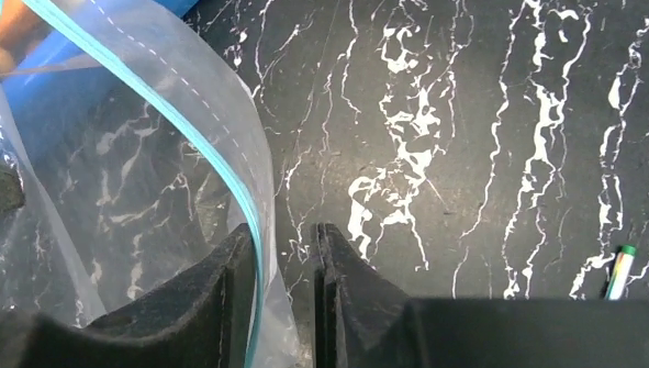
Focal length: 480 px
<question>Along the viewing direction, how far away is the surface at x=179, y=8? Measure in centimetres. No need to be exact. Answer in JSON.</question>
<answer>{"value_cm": 38}</answer>
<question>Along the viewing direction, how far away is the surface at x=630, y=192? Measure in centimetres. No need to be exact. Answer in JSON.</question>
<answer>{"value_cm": 39}</answer>
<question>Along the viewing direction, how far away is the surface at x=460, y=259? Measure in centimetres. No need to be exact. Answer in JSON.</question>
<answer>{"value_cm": 38}</answer>
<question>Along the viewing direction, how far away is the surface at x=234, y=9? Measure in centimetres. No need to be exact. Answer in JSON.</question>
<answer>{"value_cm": 41}</answer>
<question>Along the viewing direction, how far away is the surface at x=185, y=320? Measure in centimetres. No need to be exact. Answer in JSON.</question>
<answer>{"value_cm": 8}</answer>
